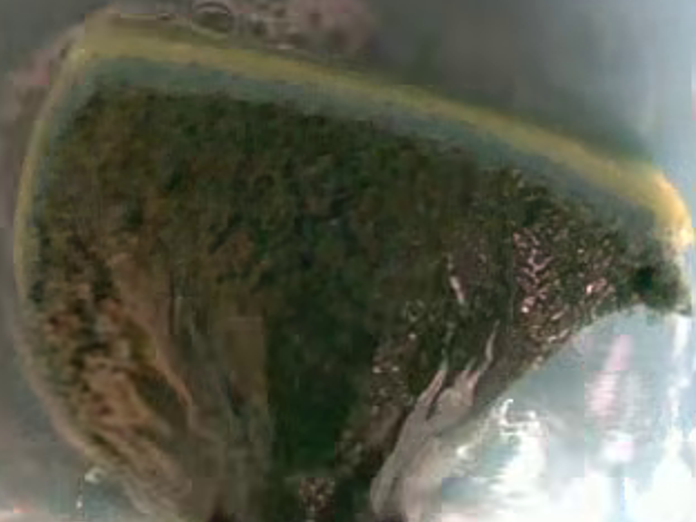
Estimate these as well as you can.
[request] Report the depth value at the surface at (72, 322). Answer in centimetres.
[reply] 8.7
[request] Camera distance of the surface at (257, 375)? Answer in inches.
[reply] 3.4
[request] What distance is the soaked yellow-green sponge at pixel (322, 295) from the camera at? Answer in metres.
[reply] 0.085
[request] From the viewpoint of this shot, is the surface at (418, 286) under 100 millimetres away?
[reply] Yes.
